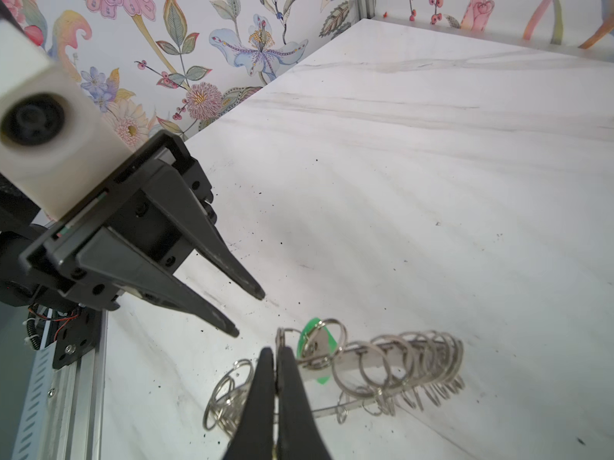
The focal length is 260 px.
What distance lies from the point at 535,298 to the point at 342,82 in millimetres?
421

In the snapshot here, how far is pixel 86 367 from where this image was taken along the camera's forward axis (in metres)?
0.31

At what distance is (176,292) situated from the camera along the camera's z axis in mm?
117

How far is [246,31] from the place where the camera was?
1.812 ft

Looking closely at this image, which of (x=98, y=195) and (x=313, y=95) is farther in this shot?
(x=313, y=95)

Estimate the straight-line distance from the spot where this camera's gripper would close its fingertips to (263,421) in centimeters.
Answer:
3.2

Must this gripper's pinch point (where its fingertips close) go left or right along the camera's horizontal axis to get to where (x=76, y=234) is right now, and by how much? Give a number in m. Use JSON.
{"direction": "left", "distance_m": 0.099}

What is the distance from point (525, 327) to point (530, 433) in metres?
0.07

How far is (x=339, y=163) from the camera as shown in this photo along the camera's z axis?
1.250ft

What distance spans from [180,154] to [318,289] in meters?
0.19

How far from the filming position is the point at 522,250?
257 millimetres

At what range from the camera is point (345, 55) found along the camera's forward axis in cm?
54.5

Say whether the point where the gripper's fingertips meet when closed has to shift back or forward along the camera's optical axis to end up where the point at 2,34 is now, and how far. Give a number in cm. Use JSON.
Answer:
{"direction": "back", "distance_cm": 3.7}

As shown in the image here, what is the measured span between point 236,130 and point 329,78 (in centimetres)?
21.1

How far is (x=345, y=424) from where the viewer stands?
22.1 cm

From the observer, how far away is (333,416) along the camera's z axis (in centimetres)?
22.6

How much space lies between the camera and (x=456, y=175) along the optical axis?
31.6 cm

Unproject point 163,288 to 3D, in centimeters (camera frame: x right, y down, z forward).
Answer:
(-6.9, 2.6, 11.6)

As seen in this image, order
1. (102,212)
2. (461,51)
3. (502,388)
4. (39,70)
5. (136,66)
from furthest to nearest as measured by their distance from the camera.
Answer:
(136,66) → (461,51) → (502,388) → (102,212) → (39,70)

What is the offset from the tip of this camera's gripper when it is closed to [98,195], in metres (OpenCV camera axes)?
(-0.093, -0.062, 0.023)

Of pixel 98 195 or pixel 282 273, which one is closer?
pixel 98 195

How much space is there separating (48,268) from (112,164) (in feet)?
0.20

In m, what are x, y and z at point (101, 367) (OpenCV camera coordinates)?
(-0.265, 0.167, 0.308)

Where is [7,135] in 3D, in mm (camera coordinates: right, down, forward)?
(-96, -28, 70)

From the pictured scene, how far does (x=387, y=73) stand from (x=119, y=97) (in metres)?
0.55

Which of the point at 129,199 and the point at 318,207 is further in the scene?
the point at 318,207

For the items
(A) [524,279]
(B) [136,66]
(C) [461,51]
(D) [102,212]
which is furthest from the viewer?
(B) [136,66]
